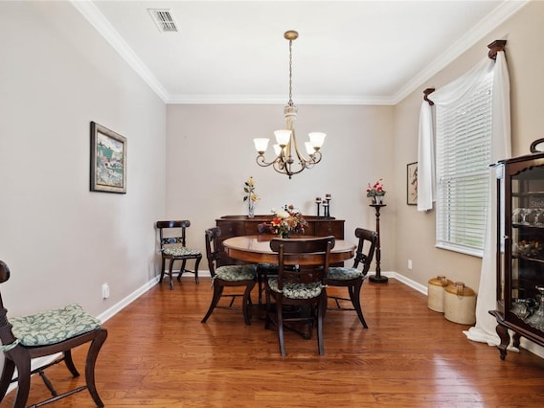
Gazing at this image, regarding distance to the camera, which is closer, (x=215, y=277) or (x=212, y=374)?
(x=212, y=374)

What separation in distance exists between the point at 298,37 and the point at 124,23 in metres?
1.66

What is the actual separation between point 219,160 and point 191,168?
47 cm

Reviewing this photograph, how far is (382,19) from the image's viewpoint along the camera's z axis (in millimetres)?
2737

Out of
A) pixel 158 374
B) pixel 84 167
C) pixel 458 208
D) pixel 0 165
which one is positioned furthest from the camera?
pixel 458 208

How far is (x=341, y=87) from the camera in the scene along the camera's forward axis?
4.31m

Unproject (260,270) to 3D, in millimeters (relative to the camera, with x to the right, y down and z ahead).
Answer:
(-119, 689, 3078)

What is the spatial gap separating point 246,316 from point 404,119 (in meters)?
3.59

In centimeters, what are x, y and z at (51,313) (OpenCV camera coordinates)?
(-133, 66, 172)

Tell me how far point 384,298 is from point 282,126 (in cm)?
287

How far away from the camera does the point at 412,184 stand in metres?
4.25

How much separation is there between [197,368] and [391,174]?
3968mm

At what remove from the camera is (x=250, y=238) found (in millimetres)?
3297

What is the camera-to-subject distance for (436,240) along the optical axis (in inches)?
147

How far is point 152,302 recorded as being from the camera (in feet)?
11.2

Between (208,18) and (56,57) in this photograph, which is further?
(208,18)

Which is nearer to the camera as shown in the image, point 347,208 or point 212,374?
point 212,374

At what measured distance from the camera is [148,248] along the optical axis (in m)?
3.99

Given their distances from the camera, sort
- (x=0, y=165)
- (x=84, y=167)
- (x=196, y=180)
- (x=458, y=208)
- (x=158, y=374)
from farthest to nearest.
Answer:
1. (x=196, y=180)
2. (x=458, y=208)
3. (x=84, y=167)
4. (x=158, y=374)
5. (x=0, y=165)

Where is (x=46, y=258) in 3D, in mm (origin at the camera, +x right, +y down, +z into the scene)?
(-1621, 388, 2061)

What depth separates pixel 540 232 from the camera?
211cm

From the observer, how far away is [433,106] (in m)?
3.77

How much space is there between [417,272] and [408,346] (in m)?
1.88
